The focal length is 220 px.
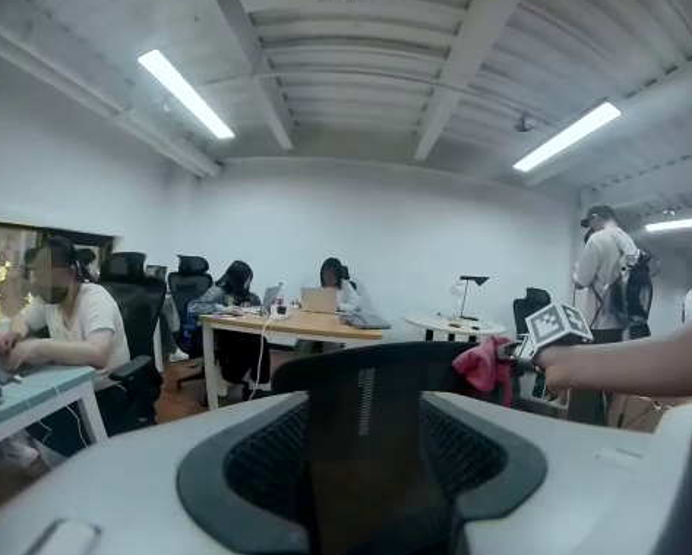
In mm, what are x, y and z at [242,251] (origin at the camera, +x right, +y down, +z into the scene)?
(-1344, -348, 2739)

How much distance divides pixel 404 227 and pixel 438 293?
0.93 m

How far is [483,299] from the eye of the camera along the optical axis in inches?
101.27

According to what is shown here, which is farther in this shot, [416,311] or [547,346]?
[416,311]

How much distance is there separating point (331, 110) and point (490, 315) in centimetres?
321.9

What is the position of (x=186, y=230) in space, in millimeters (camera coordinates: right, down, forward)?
(-2262, -679, 2776)

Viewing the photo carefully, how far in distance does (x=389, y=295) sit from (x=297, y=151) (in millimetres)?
2149

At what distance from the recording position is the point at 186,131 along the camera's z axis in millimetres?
2404

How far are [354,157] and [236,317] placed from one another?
226.2 cm

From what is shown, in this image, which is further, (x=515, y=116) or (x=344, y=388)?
(x=515, y=116)

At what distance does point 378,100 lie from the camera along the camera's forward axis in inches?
77.11

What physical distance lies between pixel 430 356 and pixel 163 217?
148.51 inches

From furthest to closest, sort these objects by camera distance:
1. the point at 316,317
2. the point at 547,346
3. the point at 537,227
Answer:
1. the point at 537,227
2. the point at 316,317
3. the point at 547,346

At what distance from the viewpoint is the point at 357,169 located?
8.742 feet

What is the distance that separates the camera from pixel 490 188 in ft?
8.38

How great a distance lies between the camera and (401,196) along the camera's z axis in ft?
8.63

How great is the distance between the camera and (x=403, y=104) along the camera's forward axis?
1966 mm

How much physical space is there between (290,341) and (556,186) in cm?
462.5

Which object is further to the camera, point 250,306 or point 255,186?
point 255,186

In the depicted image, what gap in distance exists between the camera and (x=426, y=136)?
206.0cm

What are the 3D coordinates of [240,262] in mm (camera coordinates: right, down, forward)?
(-847, -122, 1703)

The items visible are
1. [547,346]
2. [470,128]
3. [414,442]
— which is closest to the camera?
[547,346]

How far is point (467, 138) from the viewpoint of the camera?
7.435ft
